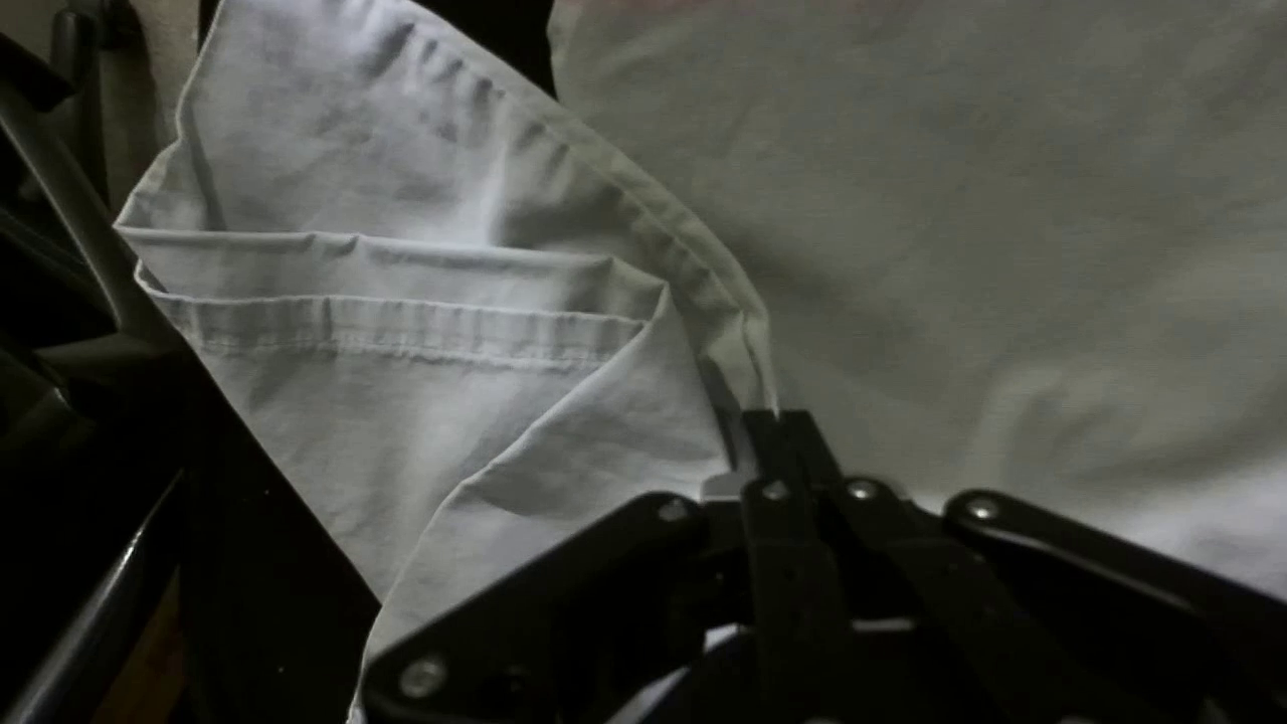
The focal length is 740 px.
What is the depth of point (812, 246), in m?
0.20
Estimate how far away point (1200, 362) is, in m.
0.21
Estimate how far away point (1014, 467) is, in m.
0.22
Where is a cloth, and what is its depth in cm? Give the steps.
Pixel: (448, 295)
Endpoints: (225, 394), (615, 151)
Size in pixels = √((615 - 225)² + (394 - 151)²) = 460 px
Real size ≈ 12.9 cm
Depth = focal length · real size / size in pixels = 740 · 12.9 / 460 = 20.8 cm
